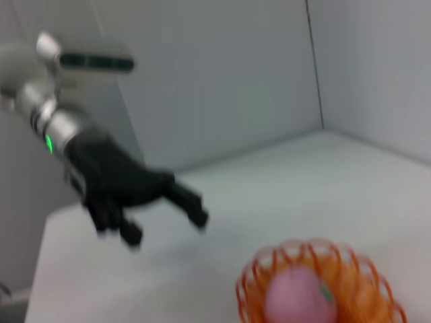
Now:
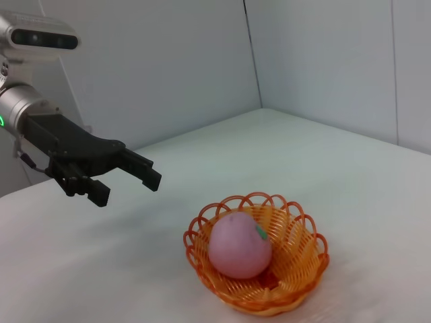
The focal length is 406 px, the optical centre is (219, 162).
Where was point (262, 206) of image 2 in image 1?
[326, 257]
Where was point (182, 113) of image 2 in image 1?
[237, 133]
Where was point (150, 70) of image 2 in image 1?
[207, 90]
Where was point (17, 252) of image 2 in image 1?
[67, 279]
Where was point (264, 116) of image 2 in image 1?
[325, 140]
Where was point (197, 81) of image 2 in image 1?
[255, 101]
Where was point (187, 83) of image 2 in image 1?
[244, 102]
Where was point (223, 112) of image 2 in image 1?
[281, 132]
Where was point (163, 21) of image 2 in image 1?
[223, 40]
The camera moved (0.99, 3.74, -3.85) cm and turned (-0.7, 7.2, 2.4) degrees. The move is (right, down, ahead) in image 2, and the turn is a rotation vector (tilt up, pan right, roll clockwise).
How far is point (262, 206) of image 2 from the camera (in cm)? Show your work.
Same point in image 1: (326, 257)
Lens distortion: small
Without the rotation = (326, 257) rotated by (0.7, -7.2, -2.4) degrees = (276, 246)
Parallax in y = 246 − 206 = 40 px
Pixels from centre = 246 − 162 = 84 px
Depth = (focal length × move down − pixels from centre × move ahead) / parallax = (406 × 3.74 − 84 × (-3.85)) / 40 = (1518.44 − (-323.4)) / 40 = 1841.84 / 40 = 46.0 cm
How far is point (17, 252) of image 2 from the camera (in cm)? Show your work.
Same point in image 1: (67, 279)
Lens distortion: small
Without the rotation = (67, 279) rotated by (0.7, -7.2, -2.4) degrees = (12, 288)
Parallax in y = 288 − 252 = 36 px
Pixels from centre = 288 − 162 = 126 px
Depth = (focal length × move down − pixels from centre × move ahead) / parallax = (406 × 3.74 − 126 × (-3.85)) / 36 = (1518.44 − (-485.1)) / 36 = 2003.54 / 36 = 55.7 cm
